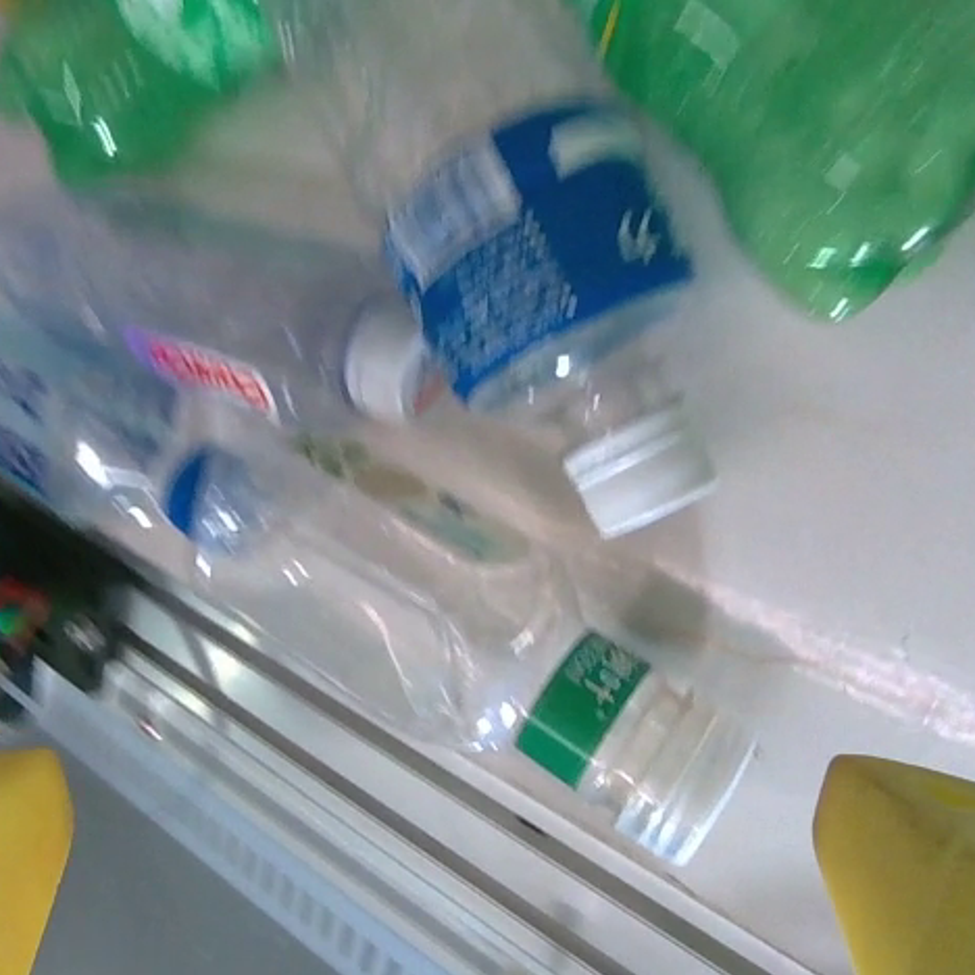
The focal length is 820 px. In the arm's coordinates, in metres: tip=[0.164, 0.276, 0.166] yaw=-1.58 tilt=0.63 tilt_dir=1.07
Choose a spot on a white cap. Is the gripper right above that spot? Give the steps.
White cap: pixel (640, 473)
Where the gripper would land: (740, 541)
Gap right in the image ≈ -0.013 m
Gap up in the image ≈ 0.023 m
Image right, in the arm's axes = (cos(yaw), sin(yaw)) = (cos(-1.58), sin(-1.58)) = (-0.009, -1.000)
Image up, in the arm's axes = (-sin(yaw), cos(yaw)) = (1.000, -0.009)
Move = gap right × image right + gap up × image up = -0.013 × (-0.009, -1.000) + 0.023 × (1.000, -0.009) = (0.023, 0.013) m
New position = tip + move = (0.164, 0.276) + (0.023, 0.013) = (0.187, 0.289) m
Distance to move = √(0.023² + 0.013²) = 0.026 m
Lined up (within 0.02 m)? 0.026 ≥ 0.02, so no
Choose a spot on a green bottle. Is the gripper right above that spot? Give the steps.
Green bottle: pixel (117, 82)
Where the gripper would land: (740, 541)
Gap right in the image ≈ -0.172 m
Gap up in the image ≈ 0.126 m
Image right, in the arm's axes = (cos(yaw), sin(yaw)) = (cos(-1.58), sin(-1.58)) = (-0.009, -1.000)
Image up, in the arm's axes = (-sin(yaw), cos(yaw)) = (1.000, -0.009)
Move = gap right × image right + gap up × image up = -0.172 × (-0.009, -1.000) + 0.126 × (1.000, -0.009) = (0.128, 0.171) m
New position = tip + move = (0.164, 0.276) + (0.128, 0.171) = (0.292, 0.447) m
Distance to move = √(0.128² + 0.171²) = 0.214 m
Lined up (within 0.02 m)? 0.214 ≥ 0.02, so no
